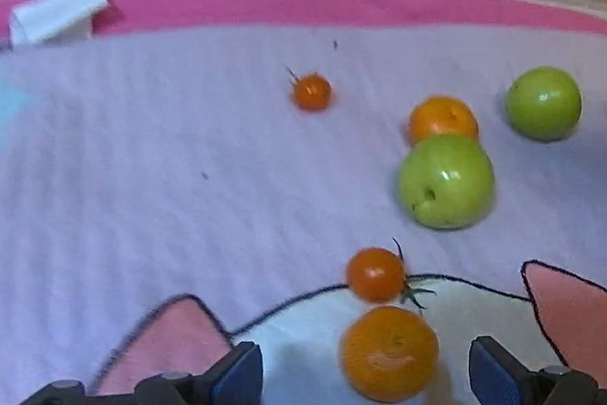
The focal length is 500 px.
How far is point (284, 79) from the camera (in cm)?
30.4
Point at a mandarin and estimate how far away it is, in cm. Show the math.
Location: (389, 352)
Edge pixels: (352, 387), (426, 325)
Span in pixels = √((426 - 352)² + (387 - 325)²) = 97 px
Physical span ≈ 3.7 cm
Depth = focal length · physical span / span in pixels = 500 · 3.7 / 97 = 19.1 cm
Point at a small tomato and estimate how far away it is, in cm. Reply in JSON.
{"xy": [375, 274], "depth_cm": 20.7}
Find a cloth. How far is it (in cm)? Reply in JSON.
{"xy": [94, 195], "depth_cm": 22.4}
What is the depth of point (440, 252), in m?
0.26
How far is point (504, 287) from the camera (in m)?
0.25
